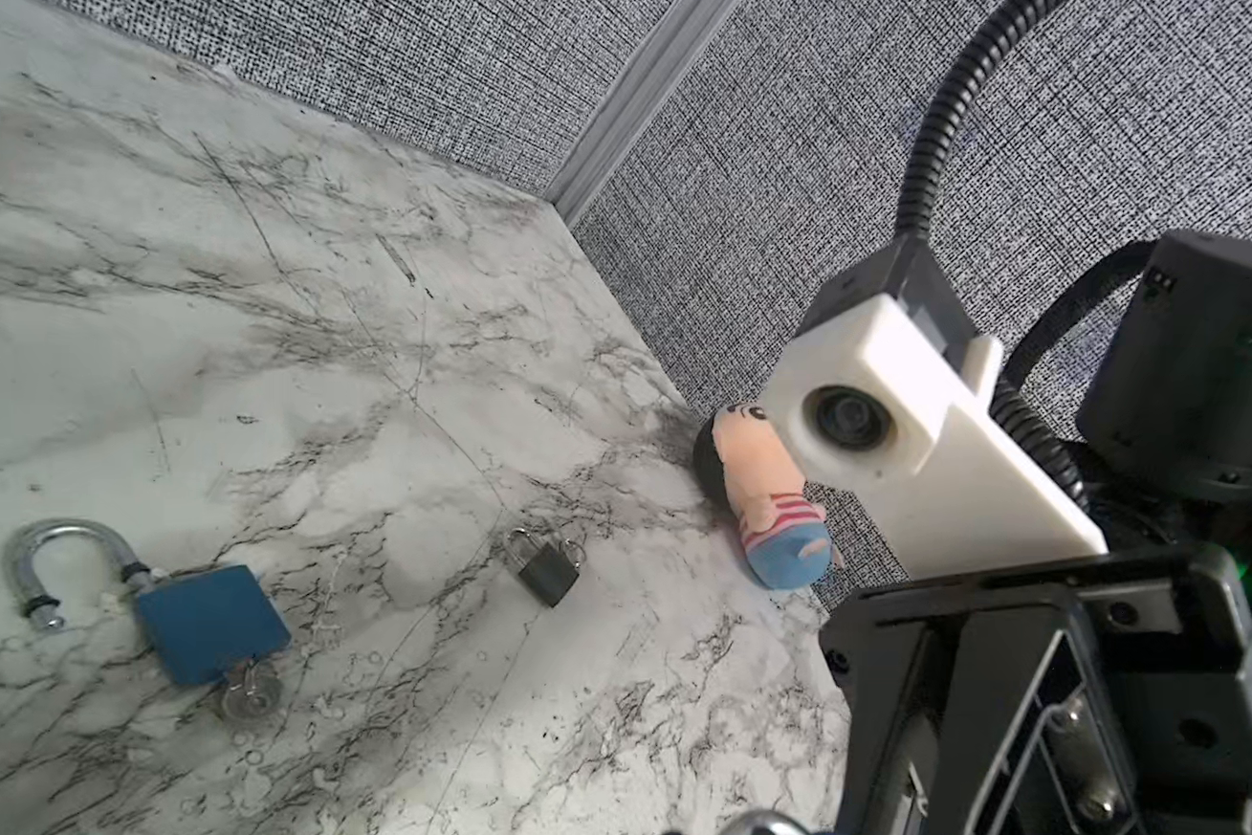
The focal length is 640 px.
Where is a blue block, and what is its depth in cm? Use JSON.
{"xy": [208, 614], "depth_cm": 23.8}
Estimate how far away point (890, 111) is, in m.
0.64
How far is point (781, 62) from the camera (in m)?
0.68
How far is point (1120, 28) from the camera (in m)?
0.56
